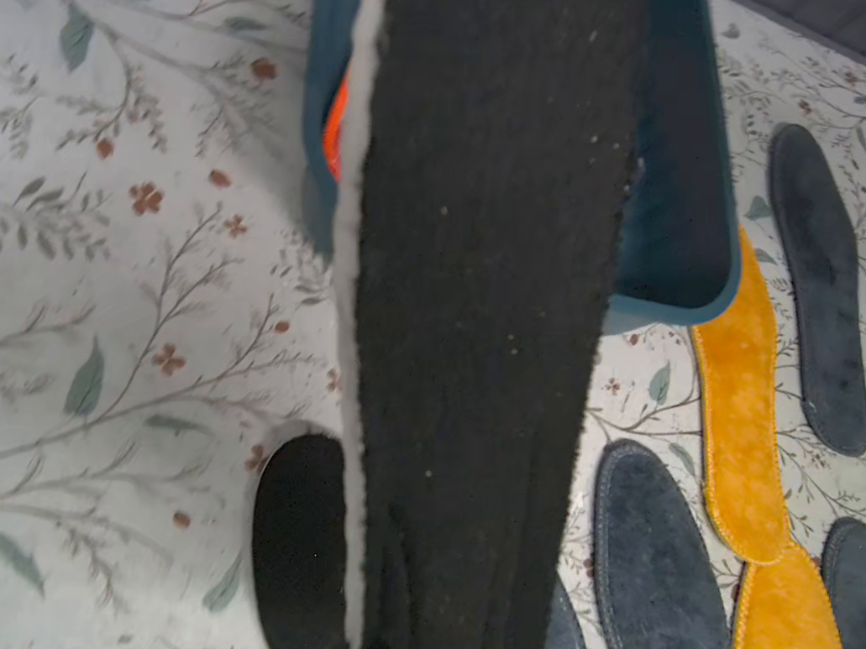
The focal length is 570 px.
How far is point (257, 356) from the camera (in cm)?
27.8
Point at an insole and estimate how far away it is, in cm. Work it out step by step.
Location: (811, 217)
Edge pixels: (798, 126), (850, 455)
Size in the image = √((850 - 798)² + (455 - 126)²) = 333 px
True size ≈ 25.6 cm
Depth = focal length × true size / size in the image = 570 × 25.6 / 333 = 43.8 cm
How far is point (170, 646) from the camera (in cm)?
23.4
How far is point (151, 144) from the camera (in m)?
0.29
